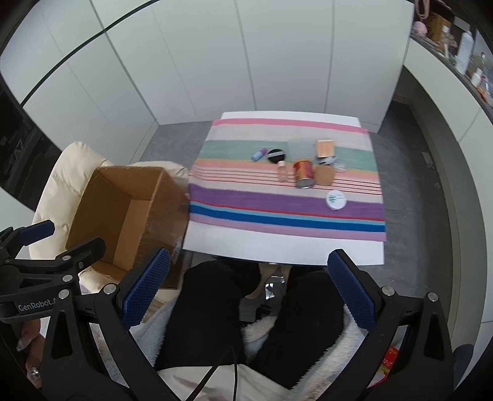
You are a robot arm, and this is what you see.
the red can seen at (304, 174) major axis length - 7.8 cm.
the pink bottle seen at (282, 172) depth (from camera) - 54.0 cm.
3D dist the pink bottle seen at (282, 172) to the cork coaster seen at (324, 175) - 12.5 cm.
